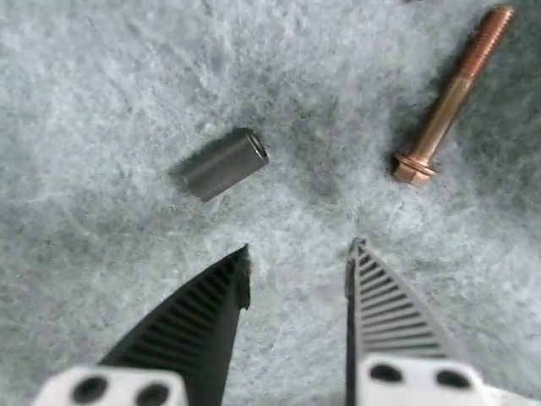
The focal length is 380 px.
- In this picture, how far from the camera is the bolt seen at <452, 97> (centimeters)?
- Approximately 15.5 centimetres.
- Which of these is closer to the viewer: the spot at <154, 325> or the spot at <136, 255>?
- The spot at <154, 325>.
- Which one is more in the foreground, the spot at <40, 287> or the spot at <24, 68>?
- The spot at <24, 68>.
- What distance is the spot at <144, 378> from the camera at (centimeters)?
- Approximately 7.3 centimetres.
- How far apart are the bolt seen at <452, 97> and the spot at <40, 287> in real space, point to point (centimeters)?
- Approximately 22.5 centimetres.
